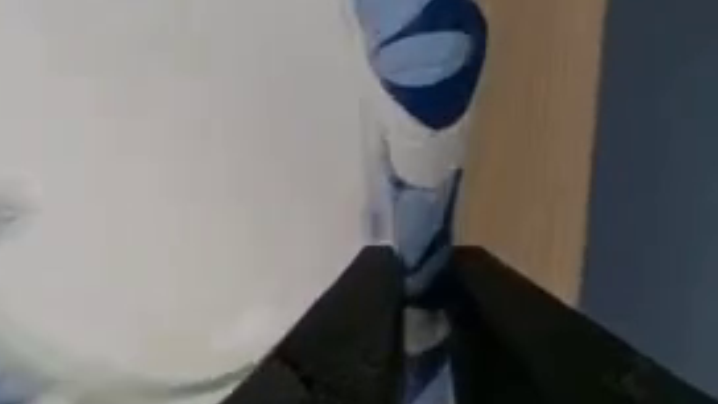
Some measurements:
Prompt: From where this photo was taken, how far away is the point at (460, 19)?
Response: around 10.5 centimetres

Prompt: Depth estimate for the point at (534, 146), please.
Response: around 17.4 centimetres

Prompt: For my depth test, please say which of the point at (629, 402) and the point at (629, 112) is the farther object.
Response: the point at (629, 112)

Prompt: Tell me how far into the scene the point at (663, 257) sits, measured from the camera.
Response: around 31.2 centimetres

